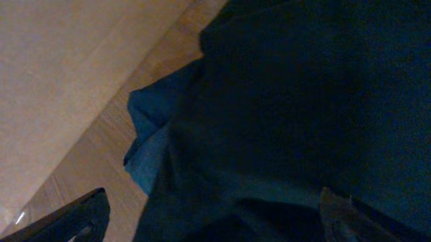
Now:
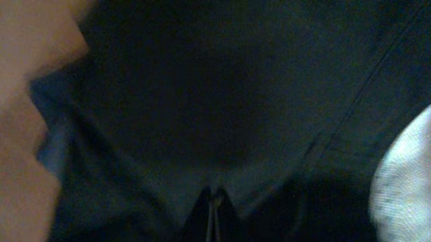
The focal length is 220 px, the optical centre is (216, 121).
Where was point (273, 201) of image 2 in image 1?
out of view
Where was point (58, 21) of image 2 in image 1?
[152, 37]
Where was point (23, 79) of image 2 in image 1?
[116, 88]
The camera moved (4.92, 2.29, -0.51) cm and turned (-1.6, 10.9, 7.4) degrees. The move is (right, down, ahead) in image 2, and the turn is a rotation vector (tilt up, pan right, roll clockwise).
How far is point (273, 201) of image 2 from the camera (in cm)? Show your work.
Match in image 1: out of view, so can't triangulate
Estimated depth ≈ 19.4 cm
